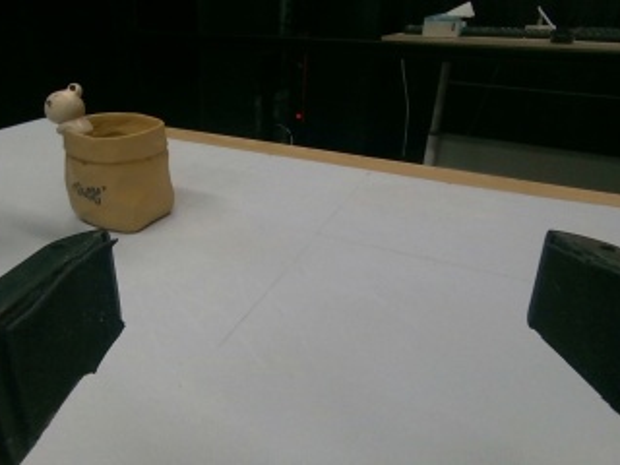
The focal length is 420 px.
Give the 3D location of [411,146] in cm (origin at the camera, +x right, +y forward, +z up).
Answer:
(40.8, 172.2, 34.8)

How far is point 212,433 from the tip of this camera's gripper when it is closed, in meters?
0.110

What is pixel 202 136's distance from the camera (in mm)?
615

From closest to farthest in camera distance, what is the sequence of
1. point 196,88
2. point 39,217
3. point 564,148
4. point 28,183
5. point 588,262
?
point 588,262
point 39,217
point 28,183
point 196,88
point 564,148

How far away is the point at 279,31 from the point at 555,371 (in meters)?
2.034

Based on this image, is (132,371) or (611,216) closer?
(132,371)

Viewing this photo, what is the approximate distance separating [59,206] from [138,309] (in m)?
0.184

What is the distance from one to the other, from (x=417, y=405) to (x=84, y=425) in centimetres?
14.6

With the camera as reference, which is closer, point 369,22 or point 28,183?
point 28,183

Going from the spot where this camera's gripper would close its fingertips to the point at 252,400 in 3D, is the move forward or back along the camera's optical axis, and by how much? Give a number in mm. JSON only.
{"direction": "forward", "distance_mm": 78}

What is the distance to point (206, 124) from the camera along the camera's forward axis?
150.3cm

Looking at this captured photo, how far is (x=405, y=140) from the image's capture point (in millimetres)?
1718

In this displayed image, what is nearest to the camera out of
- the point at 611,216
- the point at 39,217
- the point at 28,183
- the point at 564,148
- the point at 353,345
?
the point at 353,345

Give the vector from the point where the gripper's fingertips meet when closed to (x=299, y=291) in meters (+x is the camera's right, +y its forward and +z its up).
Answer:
(-0.010, 0.151, -0.030)

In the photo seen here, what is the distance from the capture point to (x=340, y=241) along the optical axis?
0.320m

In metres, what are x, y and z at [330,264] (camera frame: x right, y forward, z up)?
(0.014, 0.293, -0.022)

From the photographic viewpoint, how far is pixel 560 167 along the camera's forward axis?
5.096ft

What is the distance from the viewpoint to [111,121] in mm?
343

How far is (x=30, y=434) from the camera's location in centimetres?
5.9

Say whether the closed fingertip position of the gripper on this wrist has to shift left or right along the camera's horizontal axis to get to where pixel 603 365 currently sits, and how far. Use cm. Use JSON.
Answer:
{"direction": "right", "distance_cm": 5.0}

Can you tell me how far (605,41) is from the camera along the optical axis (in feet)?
3.804

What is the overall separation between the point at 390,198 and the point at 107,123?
25.5 cm

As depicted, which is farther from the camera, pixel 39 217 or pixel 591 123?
pixel 591 123

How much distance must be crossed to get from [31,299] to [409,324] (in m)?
0.208

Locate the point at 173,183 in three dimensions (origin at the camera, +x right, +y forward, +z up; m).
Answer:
(-0.138, 0.417, 0.050)

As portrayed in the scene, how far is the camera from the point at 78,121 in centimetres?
30.0

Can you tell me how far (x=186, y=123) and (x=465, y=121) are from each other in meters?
1.059
